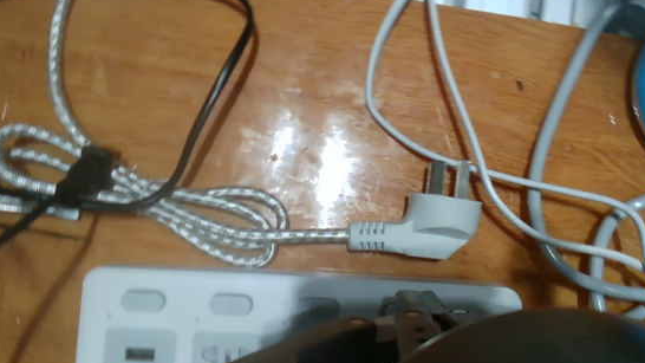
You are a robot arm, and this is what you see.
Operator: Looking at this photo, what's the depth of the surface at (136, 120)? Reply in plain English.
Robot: Its depth is about 11.6 inches.
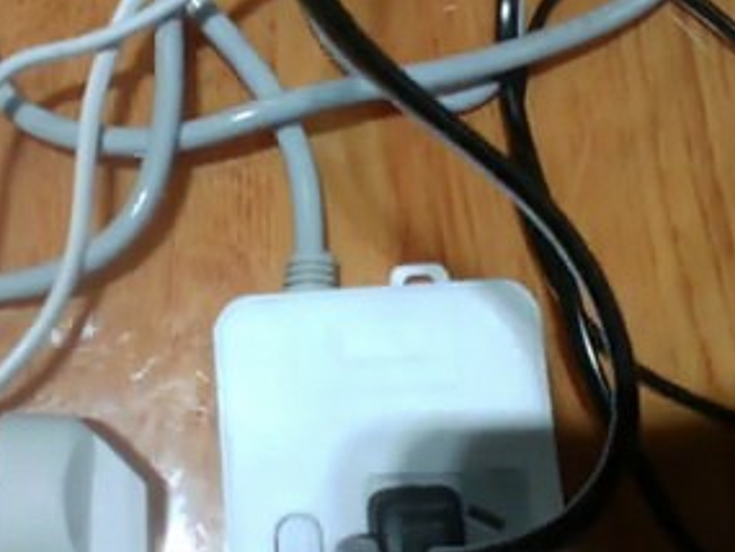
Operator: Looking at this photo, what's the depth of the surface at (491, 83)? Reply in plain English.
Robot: Its depth is about 11.3 inches.
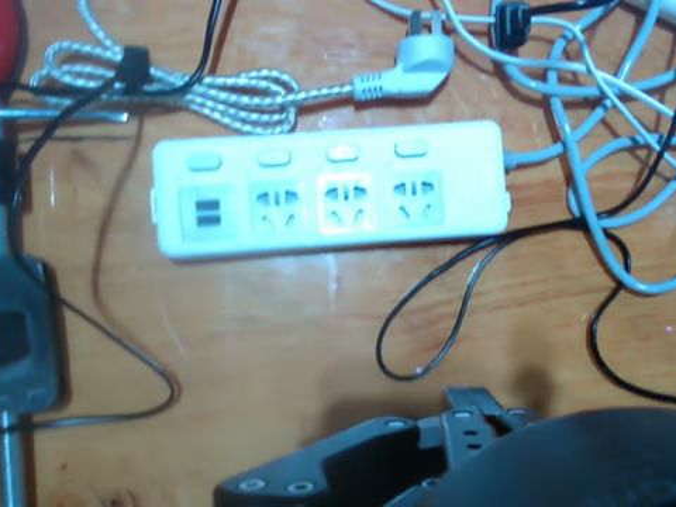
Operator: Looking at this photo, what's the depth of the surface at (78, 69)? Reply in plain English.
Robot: Its depth is about 16.0 inches.
